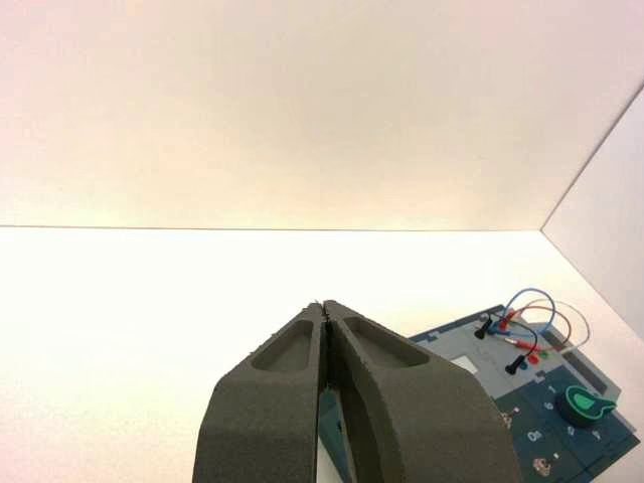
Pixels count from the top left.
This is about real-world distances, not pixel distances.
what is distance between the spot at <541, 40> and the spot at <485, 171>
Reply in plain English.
The 3D distance between the spot at <541, 40> and the spot at <485, 171> comes to 9.1in.

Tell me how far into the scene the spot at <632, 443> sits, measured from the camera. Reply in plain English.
Relative to the camera, the spot at <632, 443> sits at a depth of 20.3in.

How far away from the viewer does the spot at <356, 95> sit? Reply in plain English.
The estimated depth of the spot at <356, 95> from the camera is 25.5in.

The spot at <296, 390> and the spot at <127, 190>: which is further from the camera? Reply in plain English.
Of the spot at <296, 390> and the spot at <127, 190>, the more remote from the camera is the spot at <127, 190>.

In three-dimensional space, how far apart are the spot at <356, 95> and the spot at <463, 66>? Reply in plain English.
Going straight from the spot at <356, 95> to the spot at <463, 66> covers 6.6in.

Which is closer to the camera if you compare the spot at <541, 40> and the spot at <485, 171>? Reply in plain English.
Between the spot at <541, 40> and the spot at <485, 171>, the one that comes first in depth is the spot at <541, 40>.

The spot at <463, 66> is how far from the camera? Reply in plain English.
The spot at <463, 66> lies at roughly 26.2in from the camera.

